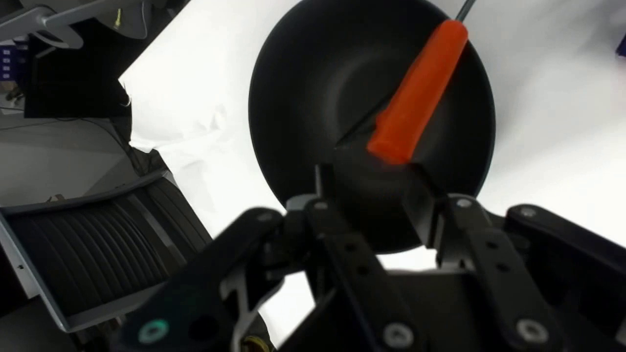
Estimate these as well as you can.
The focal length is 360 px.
The image puts point (201, 44) at a depth of 390 mm.
Seen from the camera, point (189, 102) lies at a depth of 419 mm.
The distance between the lens and point (168, 78) is 404 mm.
Looking through the camera, point (276, 184) is about 320 mm away.
From the camera's viewpoint, the closer of point (185, 245) and point (188, 142) is point (188, 142).
Measured from the camera, point (178, 292) is 84 mm away.
distance from point (201, 44) to point (178, 292) is roughly 363 mm
